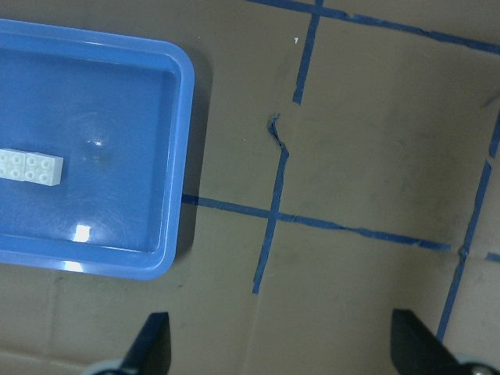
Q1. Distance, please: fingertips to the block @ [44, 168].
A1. 36.0 centimeters

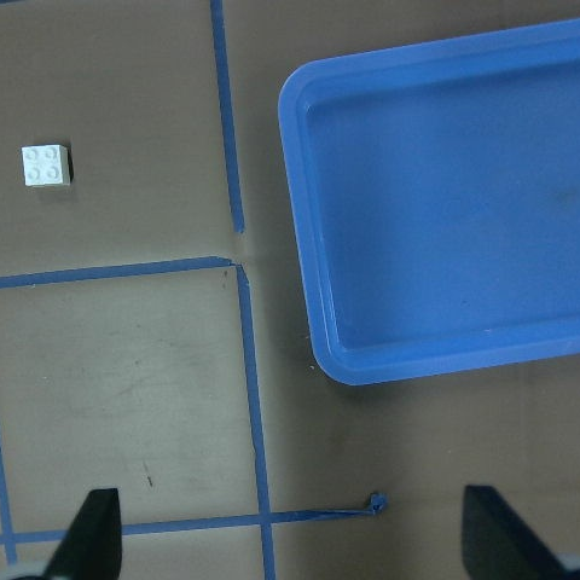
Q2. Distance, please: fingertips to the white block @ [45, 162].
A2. 40.3 centimeters

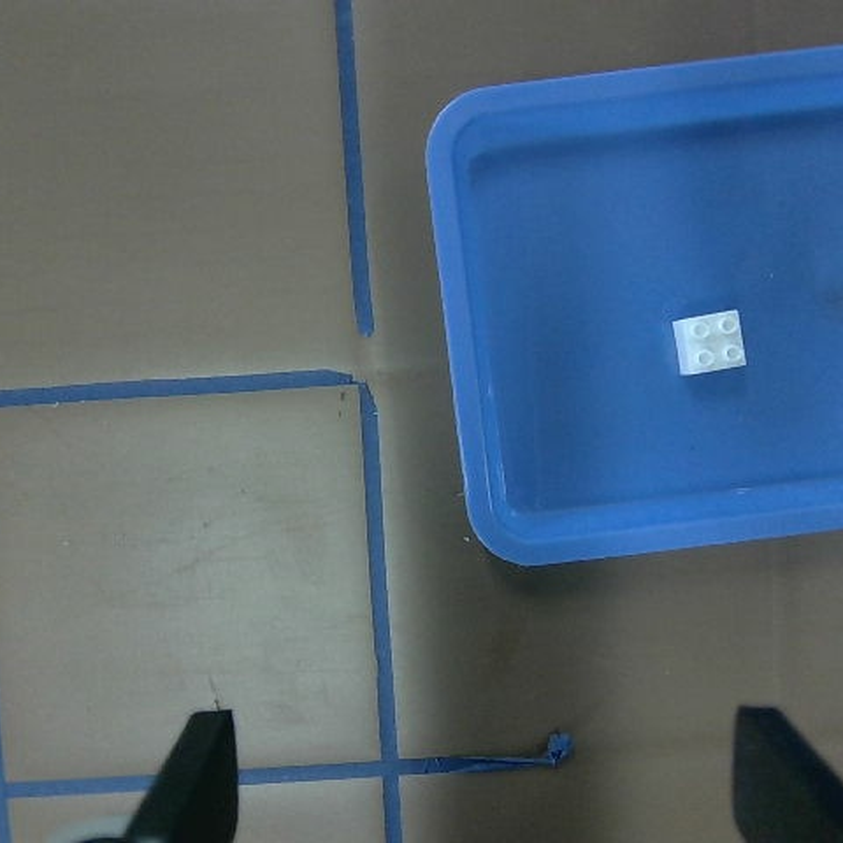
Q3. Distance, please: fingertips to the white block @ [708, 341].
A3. 35.3 centimeters

